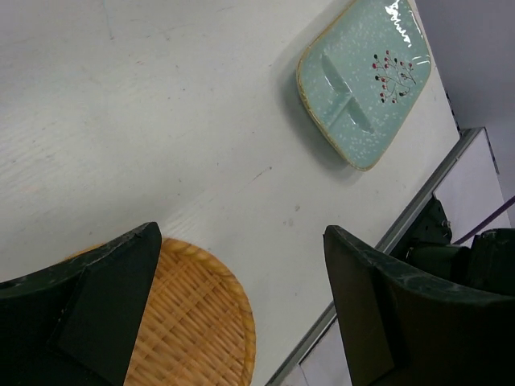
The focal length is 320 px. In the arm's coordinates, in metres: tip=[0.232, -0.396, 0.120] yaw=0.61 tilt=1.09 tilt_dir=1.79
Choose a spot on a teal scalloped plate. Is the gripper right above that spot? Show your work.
Teal scalloped plate: pixel (364, 72)
Going straight down, the gripper lands at: (166, 227)
Error right in the image ≈ 0.209 m
Error up in the image ≈ 0.164 m
Image right, in the arm's axes = (cos(yaw), sin(yaw)) = (cos(0.61), sin(0.61)) = (0.820, 0.573)
Image up, in the arm's axes = (-sin(yaw), cos(yaw)) = (-0.573, 0.820)
Move = error right * image right + error up * image up = 0.209 * (0.820, 0.573) + 0.164 * (-0.573, 0.820) = (0.077, 0.254) m
Goal = tip + move = (0.232, -0.396) + (0.077, 0.254) = (0.309, -0.142) m
Distance to move = sqrt(0.077^2 + 0.254^2) = 0.265 m
Lined up (within 0.02 m)? 0.265 >= 0.02, so no
